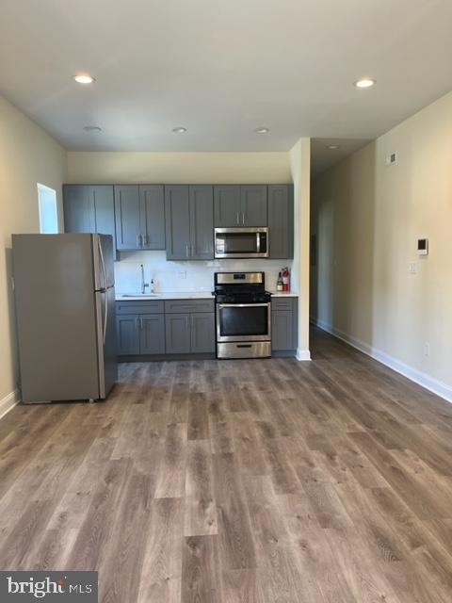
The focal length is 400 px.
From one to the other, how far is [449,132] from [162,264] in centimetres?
365

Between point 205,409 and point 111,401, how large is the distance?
3.06ft

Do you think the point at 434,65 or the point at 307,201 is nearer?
the point at 434,65

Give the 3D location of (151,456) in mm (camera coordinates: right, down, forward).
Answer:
(-503, 1040, 2707)

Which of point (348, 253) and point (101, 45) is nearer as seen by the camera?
point (101, 45)

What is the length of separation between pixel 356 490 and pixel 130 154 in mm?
4840

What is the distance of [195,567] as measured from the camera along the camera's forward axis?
1.73 meters

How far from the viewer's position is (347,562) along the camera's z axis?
175 centimetres

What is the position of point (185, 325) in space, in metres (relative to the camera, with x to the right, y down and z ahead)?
(-0.51, 0.30, 5.12)

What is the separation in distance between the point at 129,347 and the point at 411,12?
13.9 ft

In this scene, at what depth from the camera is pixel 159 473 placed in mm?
2490

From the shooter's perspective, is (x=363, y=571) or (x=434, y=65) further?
(x=434, y=65)

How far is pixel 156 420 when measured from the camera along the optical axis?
3.33 meters

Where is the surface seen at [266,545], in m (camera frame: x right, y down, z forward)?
(0.18, 1.12, 1.86)

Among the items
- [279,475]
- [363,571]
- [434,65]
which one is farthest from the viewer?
[434,65]

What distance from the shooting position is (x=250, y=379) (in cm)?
441

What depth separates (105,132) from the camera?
4.50 meters

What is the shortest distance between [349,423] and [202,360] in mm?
2429

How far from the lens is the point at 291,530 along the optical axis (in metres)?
1.95

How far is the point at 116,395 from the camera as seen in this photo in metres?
3.97

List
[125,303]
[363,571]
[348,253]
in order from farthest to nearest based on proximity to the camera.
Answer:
1. [348,253]
2. [125,303]
3. [363,571]

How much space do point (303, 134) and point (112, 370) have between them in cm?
343

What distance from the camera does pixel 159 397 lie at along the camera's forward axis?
12.8 ft
